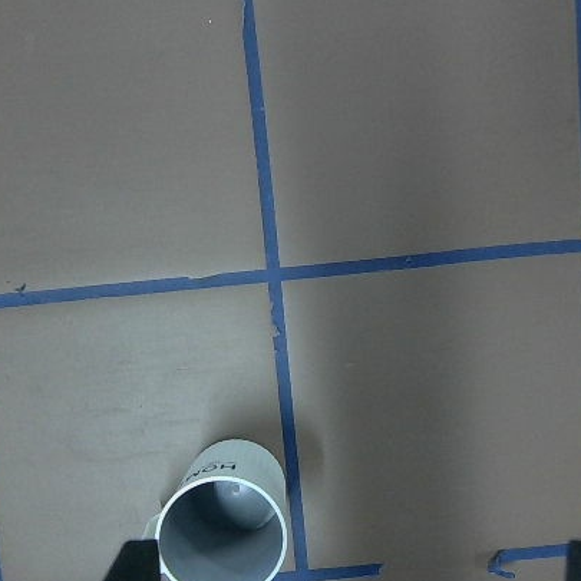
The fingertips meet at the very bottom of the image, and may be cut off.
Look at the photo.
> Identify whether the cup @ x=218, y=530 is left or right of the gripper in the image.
left
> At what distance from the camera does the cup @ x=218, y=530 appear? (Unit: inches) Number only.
20.2
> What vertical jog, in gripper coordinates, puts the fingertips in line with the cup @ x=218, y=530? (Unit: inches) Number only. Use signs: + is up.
-5.7
